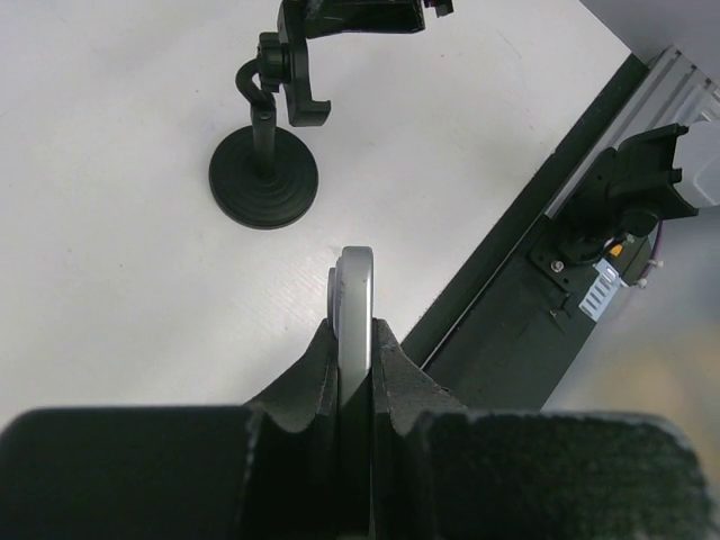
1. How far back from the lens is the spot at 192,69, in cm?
Roughly 47cm from the viewpoint.
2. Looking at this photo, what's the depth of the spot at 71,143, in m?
Somewhere near 0.43m.
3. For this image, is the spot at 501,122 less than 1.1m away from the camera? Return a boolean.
true
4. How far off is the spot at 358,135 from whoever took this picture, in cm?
50cm, roughly.
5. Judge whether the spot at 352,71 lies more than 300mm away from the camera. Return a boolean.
true
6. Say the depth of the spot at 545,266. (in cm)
51cm from the camera.
